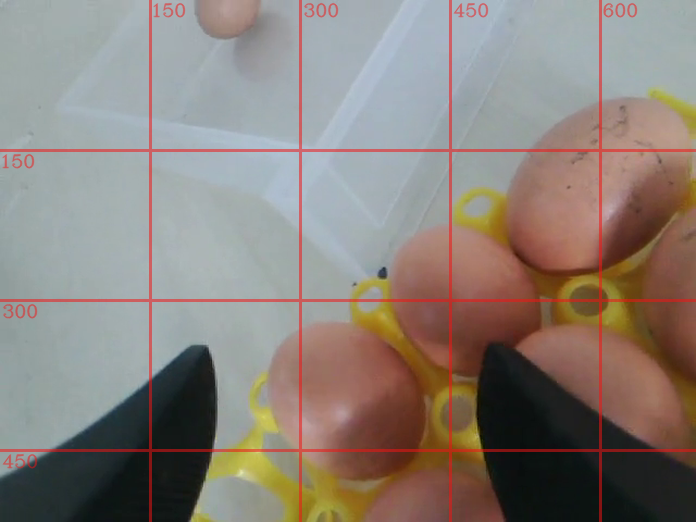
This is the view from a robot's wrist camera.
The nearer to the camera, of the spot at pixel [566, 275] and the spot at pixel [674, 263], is the spot at pixel [674, 263].
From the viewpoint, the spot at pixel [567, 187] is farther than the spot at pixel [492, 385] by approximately 43 mm.
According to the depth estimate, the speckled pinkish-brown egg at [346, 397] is 150 mm from the camera.
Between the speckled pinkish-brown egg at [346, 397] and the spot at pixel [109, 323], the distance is 218 mm.
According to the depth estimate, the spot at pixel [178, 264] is 316 mm from the camera.
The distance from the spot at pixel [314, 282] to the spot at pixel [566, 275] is 130 mm.
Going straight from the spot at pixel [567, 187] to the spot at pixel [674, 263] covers 34 mm.
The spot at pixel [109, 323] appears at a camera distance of 317 mm.
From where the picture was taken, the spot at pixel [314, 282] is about 262 mm away.
